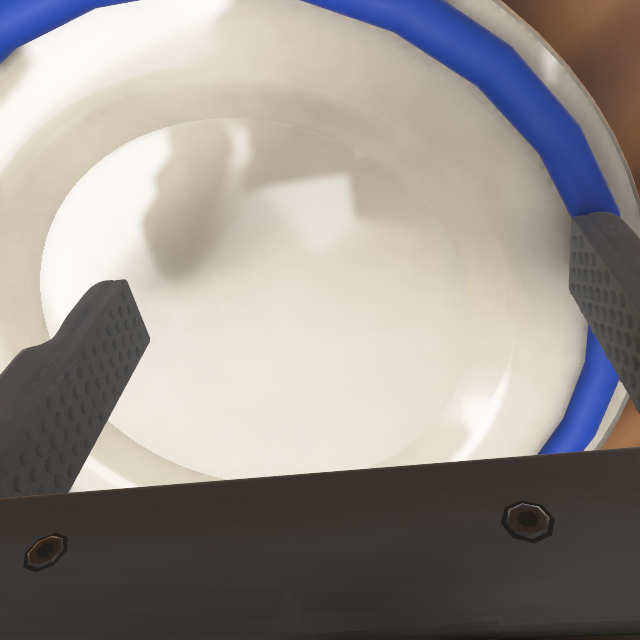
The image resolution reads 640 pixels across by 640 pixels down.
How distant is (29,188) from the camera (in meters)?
0.158

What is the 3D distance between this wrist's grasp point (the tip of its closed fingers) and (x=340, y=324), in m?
0.030

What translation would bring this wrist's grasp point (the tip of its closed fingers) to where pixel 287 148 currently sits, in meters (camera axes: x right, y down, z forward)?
(-0.014, -0.035, 0.001)

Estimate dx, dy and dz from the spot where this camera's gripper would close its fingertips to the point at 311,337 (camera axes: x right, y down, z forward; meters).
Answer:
(-0.008, 0.015, 0.032)

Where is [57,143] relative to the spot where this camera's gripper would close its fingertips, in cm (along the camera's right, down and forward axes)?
(-7.1, -3.5, -0.3)

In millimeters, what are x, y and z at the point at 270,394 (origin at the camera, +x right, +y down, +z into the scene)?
(-16, 25, 198)

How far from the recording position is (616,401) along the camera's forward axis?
0.565 feet

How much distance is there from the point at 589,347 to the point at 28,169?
154 mm

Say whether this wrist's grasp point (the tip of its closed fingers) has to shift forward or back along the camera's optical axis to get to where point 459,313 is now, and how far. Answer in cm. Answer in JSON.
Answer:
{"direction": "forward", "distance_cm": 2.3}

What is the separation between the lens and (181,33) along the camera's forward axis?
0.427ft

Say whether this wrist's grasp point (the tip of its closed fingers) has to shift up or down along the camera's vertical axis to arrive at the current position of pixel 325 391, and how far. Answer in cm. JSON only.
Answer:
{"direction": "down", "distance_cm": 3.3}

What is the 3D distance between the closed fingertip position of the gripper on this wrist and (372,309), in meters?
0.027

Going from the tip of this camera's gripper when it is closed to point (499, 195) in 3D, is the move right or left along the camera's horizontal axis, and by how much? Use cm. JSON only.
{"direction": "right", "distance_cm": 3.8}

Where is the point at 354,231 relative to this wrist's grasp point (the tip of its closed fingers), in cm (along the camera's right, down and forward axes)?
(0.4, -1.5, 1.2)

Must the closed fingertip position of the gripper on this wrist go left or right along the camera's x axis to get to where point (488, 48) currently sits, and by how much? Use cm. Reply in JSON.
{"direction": "right", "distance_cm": 2.8}

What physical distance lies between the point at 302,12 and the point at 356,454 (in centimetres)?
14.1

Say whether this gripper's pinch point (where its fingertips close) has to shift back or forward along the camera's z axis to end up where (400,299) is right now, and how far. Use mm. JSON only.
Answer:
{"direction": "forward", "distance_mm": 22}

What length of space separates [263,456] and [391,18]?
0.148m

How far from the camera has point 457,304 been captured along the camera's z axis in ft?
0.569

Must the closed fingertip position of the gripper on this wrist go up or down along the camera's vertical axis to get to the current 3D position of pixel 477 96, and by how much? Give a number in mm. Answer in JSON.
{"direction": "up", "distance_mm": 40}
